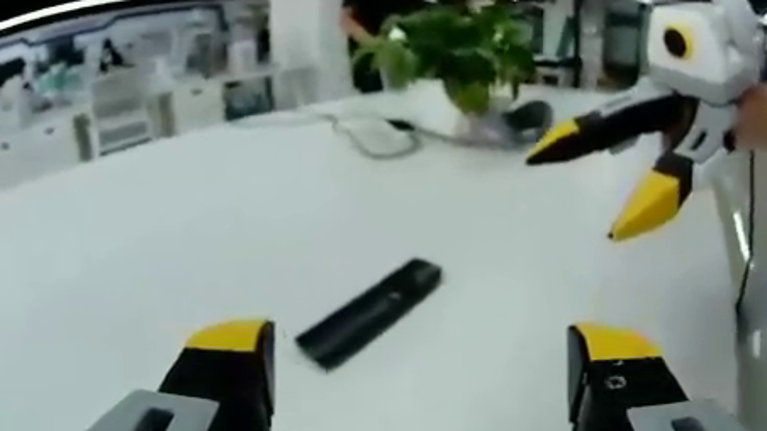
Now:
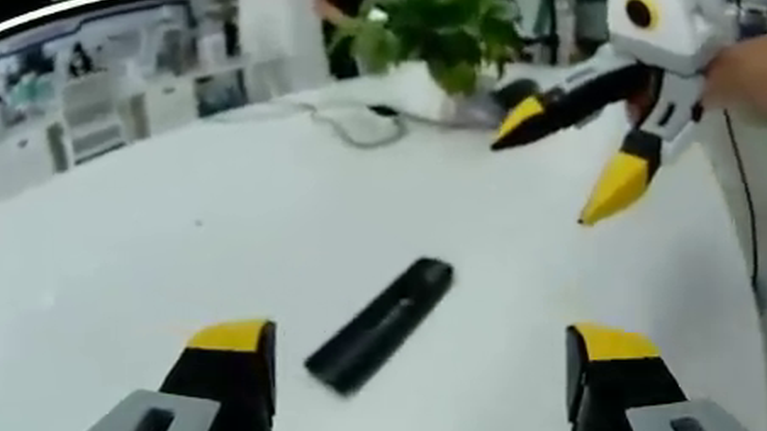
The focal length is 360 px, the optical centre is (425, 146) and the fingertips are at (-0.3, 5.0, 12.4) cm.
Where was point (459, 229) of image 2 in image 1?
[464, 242]
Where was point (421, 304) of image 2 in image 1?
[409, 298]
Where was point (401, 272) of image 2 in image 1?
[394, 269]
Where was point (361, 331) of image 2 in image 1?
[351, 316]
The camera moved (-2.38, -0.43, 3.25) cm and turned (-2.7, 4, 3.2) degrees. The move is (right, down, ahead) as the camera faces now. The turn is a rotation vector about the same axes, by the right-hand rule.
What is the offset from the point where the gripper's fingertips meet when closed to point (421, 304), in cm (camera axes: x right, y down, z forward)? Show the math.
Match in image 1: (409, 298)
Lens distortion: small
With the camera's turn undone = (409, 298) rotated by (2.7, -4, -3.2) degrees = (392, 280)
Parallax in x = 392 − 421 = -29 px
Pixels from centre = 392 − 425 = -33 px
Depth = (focal length × move right − pixels from centre × move ahead) / parallax = (360 × (-2.38) − (-33) × 3.25) / (-29) = (-856.8 − (-107.25)) / (-29) = -749.55 / (-29) = 25.8 cm
Right of the camera ≈ -0.3 cm
Down from the camera ≈ 12.2 cm
Offset = (right, down, depth) − fingertips = (-0.3, 12.2, 25.8) − (-0.3, 5.0, 12.4) = (0.0, 7.2, 13.4) cm
Would the fingertips close on that exact spot? no
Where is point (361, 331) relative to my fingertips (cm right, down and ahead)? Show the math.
Match in image 1: (351, 316)
Lens distortion: too large to triangulate
Depth ≈ 22.8 cm
Right of the camera ≈ -4.5 cm
Down from the camera ≈ 13.1 cm
Offset = (right, down, depth) − fingertips = (-4.5, 13.1, 22.8) − (-0.3, 5.0, 12.4) = (-4.2, 8.1, 10.4) cm
Would the fingertips close on that exact spot? no
